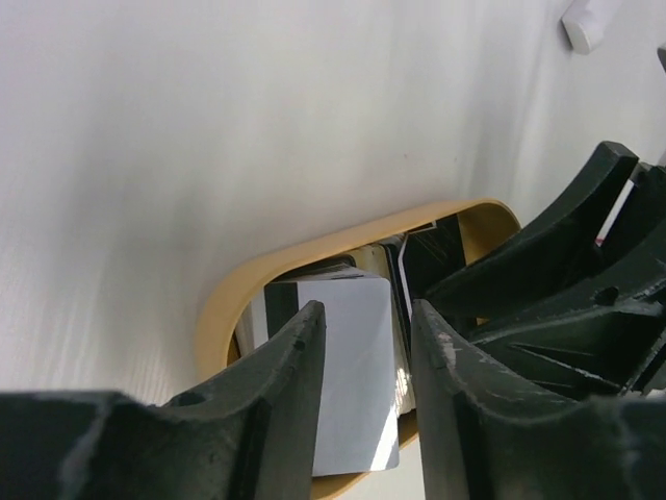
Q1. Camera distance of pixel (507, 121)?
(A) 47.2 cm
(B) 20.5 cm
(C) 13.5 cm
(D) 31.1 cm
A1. (D) 31.1 cm

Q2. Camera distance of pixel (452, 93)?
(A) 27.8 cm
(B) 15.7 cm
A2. (A) 27.8 cm

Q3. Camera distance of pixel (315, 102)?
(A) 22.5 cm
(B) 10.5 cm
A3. (A) 22.5 cm

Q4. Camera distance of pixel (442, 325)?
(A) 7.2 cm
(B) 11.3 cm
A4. (B) 11.3 cm

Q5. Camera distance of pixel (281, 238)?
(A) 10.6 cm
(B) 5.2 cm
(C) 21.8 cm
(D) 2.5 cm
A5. (C) 21.8 cm

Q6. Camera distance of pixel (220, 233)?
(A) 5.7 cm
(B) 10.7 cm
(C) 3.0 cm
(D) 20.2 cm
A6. (D) 20.2 cm

